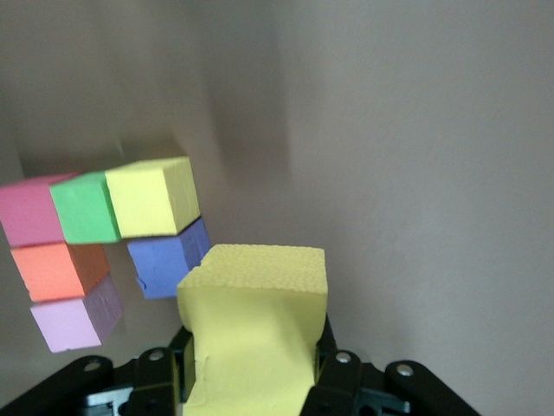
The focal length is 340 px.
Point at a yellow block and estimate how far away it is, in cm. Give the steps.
Position in the image: (253, 303)
Opposite edges: (189, 330), (322, 330)
Span in the image = 322 - 189 = 133 px
Real span ≈ 5.3 cm
Distance from the camera = focal length * real span / span in the image = 340 * 5.3 / 133 = 13.5 cm
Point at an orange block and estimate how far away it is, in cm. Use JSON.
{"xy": [61, 270], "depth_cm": 34.5}
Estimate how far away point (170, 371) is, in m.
0.107
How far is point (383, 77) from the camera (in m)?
0.297
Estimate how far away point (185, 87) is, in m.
0.327
